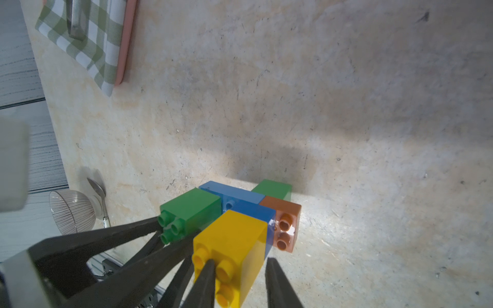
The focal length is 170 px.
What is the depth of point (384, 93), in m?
0.135
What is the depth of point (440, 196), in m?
0.133
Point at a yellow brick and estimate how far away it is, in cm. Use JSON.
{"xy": [230, 242], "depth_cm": 9.1}
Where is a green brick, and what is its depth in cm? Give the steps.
Pixel: (190, 212)
Opposite edges: (179, 196), (196, 230)
Size in pixels = sqrt((196 - 179)^2 + (230 - 196)^2) = 38 px
Real size: about 2.9 cm
Depth = focal length * real size / size in pixels = 170 * 2.9 / 38 = 13.0 cm
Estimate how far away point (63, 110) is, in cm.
39.9
